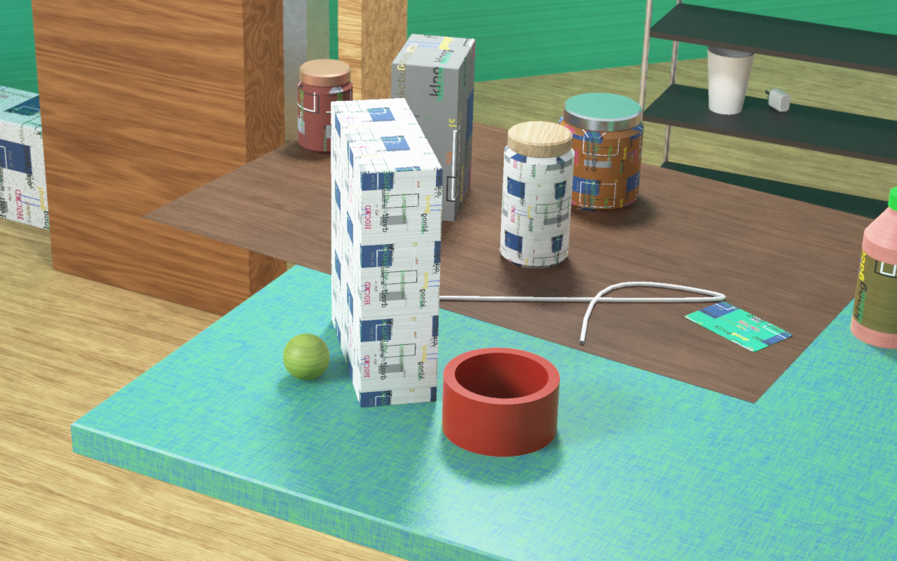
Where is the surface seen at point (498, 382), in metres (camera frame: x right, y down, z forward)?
(0.042, 0.085, 1.465)

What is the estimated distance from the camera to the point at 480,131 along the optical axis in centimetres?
203.9

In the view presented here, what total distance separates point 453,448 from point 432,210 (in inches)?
7.53

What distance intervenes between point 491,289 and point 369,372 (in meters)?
0.25

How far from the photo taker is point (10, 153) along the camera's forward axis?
371.9 cm

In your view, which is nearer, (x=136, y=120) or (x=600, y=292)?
(x=600, y=292)

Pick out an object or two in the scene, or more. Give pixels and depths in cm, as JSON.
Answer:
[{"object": "ball", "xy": [306, 356], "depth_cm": 147.7}]

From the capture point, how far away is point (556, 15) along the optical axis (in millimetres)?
4682

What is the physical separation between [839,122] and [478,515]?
6.474 ft

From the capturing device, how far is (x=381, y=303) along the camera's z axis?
4.665 ft

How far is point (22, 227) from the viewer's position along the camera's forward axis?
12.364 ft

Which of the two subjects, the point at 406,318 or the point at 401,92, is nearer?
the point at 406,318

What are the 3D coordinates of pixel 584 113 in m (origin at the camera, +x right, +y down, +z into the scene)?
(0.139, -0.172, 1.805)

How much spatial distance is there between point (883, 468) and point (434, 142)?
0.59 meters

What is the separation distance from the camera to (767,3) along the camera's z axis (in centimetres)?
491.1

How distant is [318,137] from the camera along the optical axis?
1948mm

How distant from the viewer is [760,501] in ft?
4.42

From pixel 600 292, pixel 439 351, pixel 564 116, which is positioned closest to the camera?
pixel 439 351
